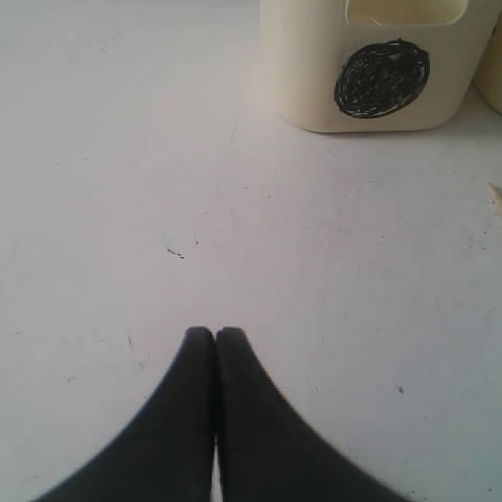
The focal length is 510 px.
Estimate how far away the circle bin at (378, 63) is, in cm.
38.1
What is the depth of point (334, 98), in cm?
39.1
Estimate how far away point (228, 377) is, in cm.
9.2
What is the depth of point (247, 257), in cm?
31.6
